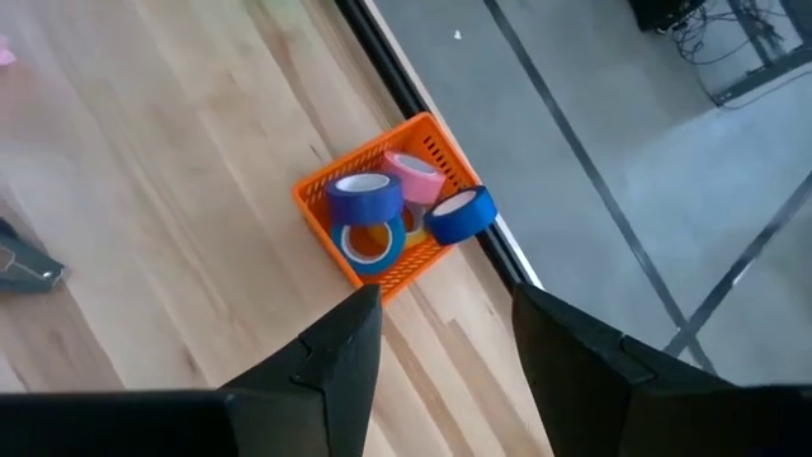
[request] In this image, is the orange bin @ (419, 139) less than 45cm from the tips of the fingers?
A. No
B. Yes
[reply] B. Yes
